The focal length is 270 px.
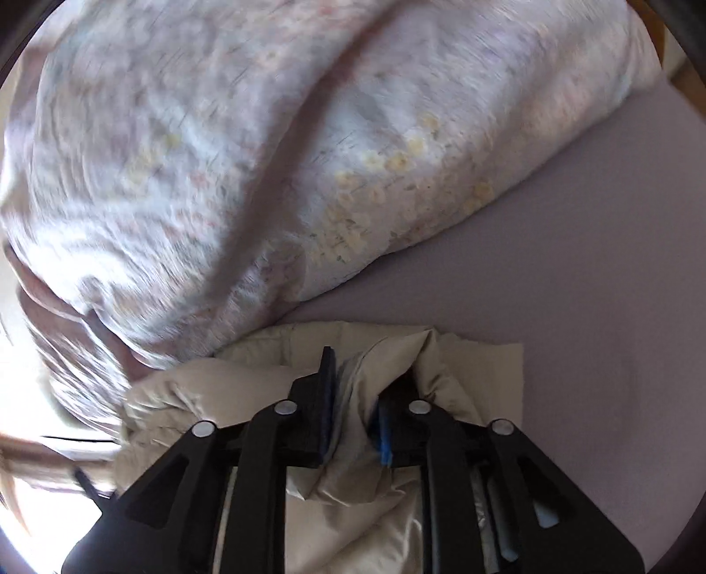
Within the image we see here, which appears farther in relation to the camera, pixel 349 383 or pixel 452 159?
pixel 452 159

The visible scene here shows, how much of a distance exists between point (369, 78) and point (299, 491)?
17.5cm

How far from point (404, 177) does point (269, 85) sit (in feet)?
0.271

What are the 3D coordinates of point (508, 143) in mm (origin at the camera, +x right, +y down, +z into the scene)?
(91, -82, 123)

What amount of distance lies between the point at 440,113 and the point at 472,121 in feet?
0.058

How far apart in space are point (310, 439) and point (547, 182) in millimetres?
189

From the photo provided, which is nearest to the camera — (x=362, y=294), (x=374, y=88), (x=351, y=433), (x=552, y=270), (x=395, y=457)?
(x=395, y=457)

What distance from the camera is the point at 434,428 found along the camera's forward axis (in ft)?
0.222

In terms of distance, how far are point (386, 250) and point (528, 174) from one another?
0.373 feet

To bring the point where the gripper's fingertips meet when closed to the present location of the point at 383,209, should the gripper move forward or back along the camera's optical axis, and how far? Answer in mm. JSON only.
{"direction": "forward", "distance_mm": 23}

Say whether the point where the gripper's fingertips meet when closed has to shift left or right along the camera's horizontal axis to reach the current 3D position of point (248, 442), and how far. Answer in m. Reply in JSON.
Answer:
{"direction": "left", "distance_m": 0.029}

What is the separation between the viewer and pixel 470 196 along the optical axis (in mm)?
151

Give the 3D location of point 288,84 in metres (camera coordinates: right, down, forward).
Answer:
(-0.026, -0.083, 0.088)

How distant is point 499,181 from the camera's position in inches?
5.73

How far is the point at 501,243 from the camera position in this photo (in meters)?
0.150

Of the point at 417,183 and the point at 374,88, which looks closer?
the point at 374,88

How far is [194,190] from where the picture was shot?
0.118 meters

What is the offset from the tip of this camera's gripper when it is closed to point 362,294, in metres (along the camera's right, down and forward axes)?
(0.007, -0.030, 0.075)

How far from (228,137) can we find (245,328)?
164mm

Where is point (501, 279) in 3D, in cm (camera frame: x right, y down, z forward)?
(9.1, -0.4, 14.7)

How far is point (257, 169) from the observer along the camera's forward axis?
0.383ft

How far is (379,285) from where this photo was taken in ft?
0.645

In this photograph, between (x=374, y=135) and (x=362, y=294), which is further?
(x=362, y=294)

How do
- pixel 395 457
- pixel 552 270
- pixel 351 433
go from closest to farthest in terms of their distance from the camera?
pixel 395 457, pixel 351 433, pixel 552 270

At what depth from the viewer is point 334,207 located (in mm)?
161

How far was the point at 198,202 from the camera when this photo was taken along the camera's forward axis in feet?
0.406

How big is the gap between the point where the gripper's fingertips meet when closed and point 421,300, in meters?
0.071
